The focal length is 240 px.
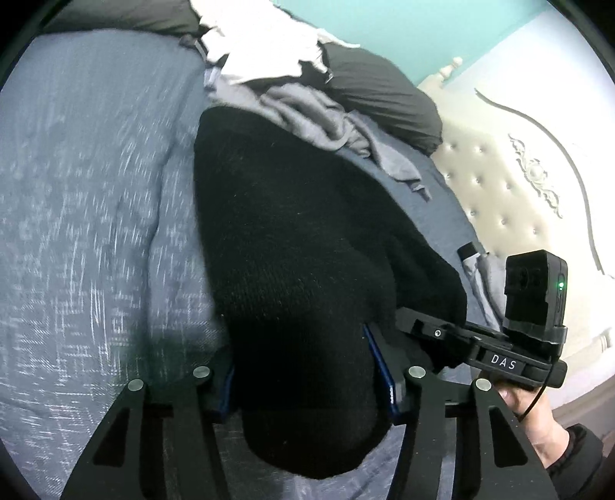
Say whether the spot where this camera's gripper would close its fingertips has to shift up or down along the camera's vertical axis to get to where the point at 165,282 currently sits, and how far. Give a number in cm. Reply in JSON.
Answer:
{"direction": "up", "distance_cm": 2.2}

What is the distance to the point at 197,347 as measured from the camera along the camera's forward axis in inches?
5.24

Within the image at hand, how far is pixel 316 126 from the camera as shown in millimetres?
361

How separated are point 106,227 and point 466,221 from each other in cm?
97.5

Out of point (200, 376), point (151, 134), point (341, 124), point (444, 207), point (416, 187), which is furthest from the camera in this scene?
point (444, 207)

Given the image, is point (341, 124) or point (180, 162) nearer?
point (180, 162)

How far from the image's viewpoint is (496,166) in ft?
2.124

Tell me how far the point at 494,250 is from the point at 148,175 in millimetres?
976

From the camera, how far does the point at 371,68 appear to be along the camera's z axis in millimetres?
577

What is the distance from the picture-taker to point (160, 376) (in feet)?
0.359

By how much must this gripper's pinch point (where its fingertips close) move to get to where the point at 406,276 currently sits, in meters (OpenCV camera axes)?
(0.078, -0.024, 0.048)

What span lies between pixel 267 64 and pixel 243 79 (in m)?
0.067

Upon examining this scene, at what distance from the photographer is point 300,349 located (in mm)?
83

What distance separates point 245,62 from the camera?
29.4 cm

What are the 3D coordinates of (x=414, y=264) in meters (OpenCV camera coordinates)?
(0.088, 0.001, 0.183)

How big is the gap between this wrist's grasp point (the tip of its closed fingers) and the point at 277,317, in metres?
0.047

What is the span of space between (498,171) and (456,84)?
539mm

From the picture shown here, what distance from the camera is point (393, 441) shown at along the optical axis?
187 millimetres

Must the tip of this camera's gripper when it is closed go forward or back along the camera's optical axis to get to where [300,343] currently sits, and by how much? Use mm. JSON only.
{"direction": "back", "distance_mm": 47}

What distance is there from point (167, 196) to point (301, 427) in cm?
18.7

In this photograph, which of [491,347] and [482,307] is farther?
[482,307]

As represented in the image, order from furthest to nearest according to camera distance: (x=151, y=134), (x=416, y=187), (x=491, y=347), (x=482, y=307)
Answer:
(x=416, y=187) > (x=482, y=307) > (x=151, y=134) > (x=491, y=347)

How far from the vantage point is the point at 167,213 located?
0.160 meters

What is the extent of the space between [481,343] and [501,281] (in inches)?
20.32

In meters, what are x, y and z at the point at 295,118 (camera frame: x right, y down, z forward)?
(-0.018, -0.212, 0.302)

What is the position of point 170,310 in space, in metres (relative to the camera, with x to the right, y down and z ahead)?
(-0.089, 0.031, 0.133)

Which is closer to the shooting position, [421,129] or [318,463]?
[318,463]
